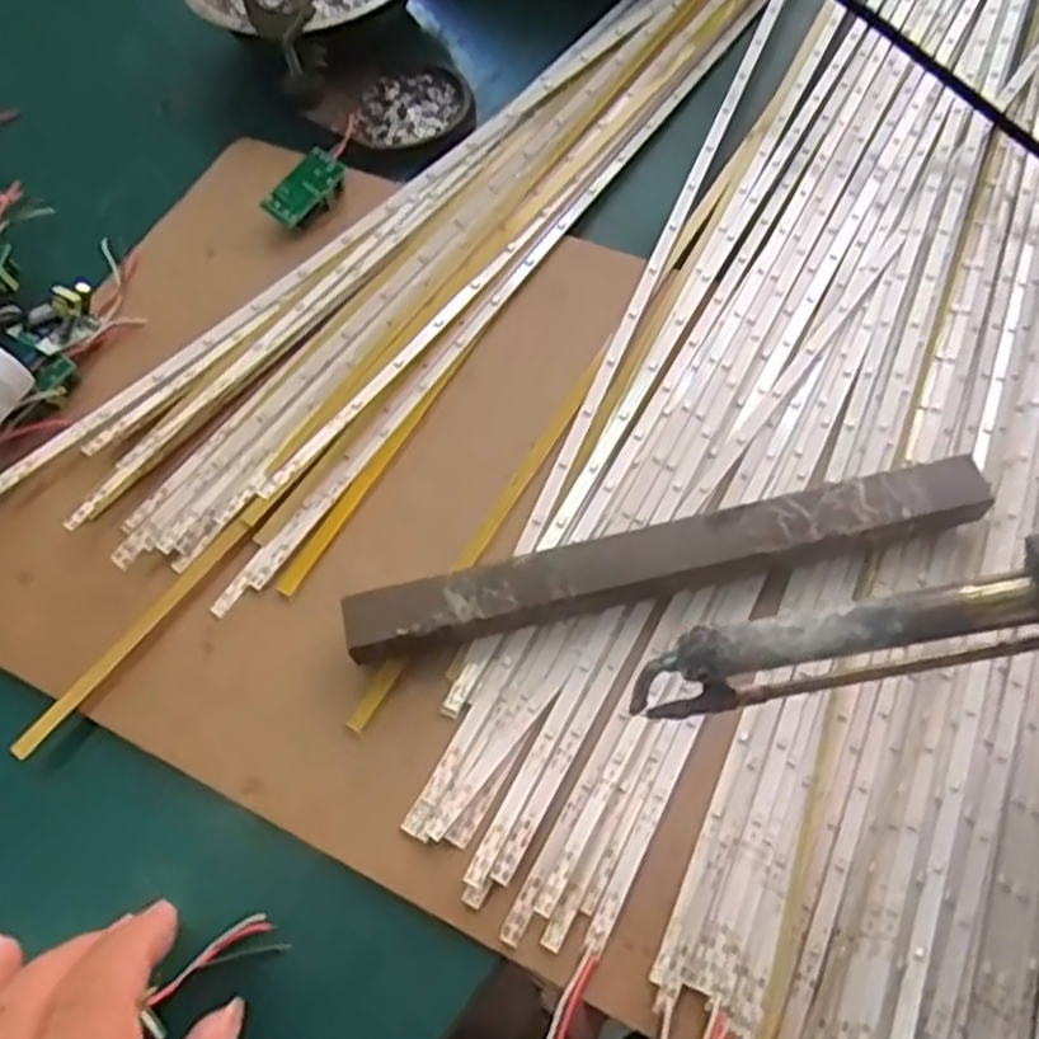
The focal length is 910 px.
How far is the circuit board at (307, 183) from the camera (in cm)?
40.9
